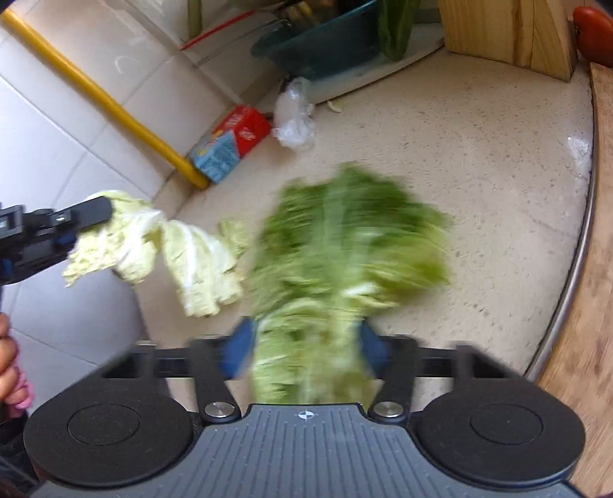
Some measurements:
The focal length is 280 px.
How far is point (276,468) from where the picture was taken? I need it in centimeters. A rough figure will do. 4
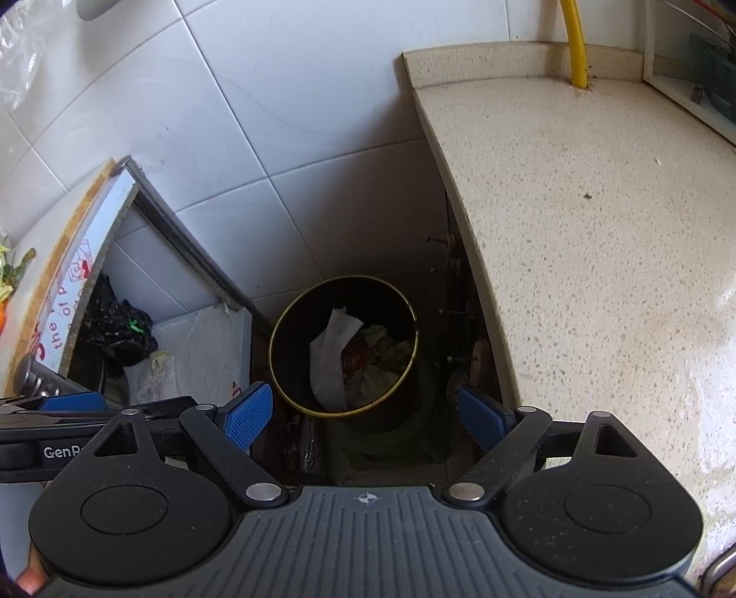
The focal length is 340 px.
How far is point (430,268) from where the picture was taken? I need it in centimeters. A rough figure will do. 58
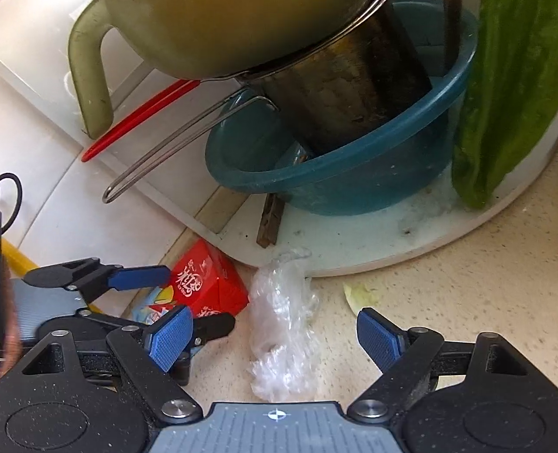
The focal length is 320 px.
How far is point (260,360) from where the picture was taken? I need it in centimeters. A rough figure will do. 18
